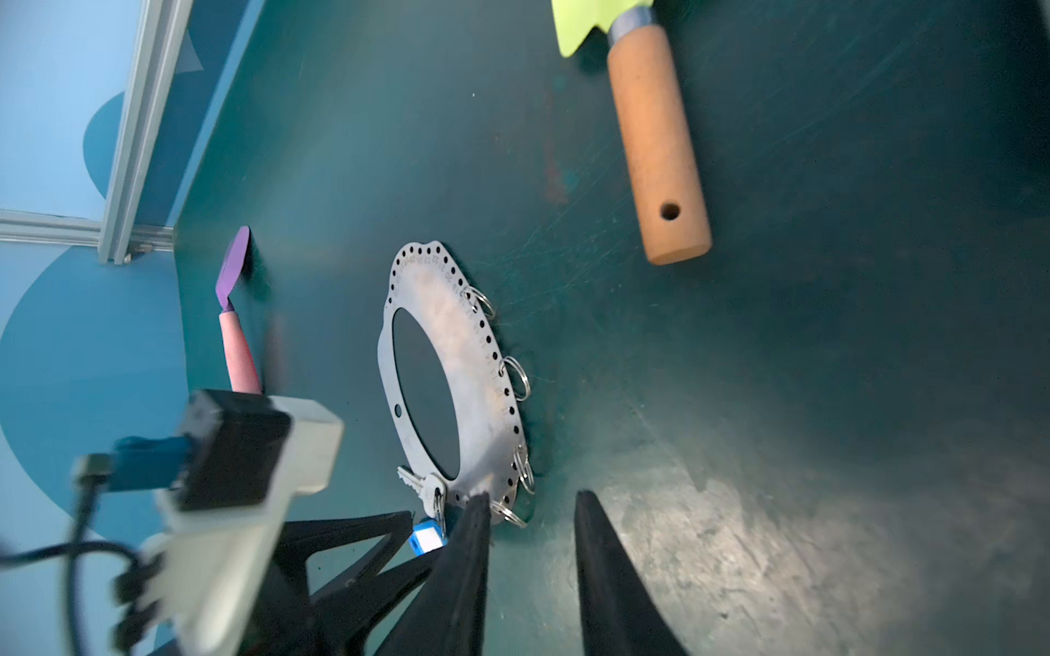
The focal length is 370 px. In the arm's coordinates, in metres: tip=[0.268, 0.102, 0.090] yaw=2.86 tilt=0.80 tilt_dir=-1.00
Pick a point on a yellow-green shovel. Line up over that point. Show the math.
Yellow-green shovel: pixel (660, 143)
Where the gripper would land: (637, 429)
Offset right in the image ≈ 0.019 m
Offset up in the image ≈ 0.101 m
Image right, in the arm's axes = (cos(yaw), sin(yaw)) = (cos(2.86), sin(2.86)) = (-0.961, 0.278)
Image up, in the arm's axes = (-sin(yaw), cos(yaw)) = (-0.278, -0.961)
Move = offset right × image right + offset up × image up = 0.019 × (-0.961, 0.278) + 0.101 × (-0.278, -0.961) = (-0.046, -0.092) m
New position = tip + move = (0.268, 0.102) + (-0.046, -0.092) = (0.222, 0.010) m
Length of the move = √((-0.046)² + (-0.092)²) = 0.103 m
Already lined up (within 0.02 m)? 0.103 ≥ 0.02, so no
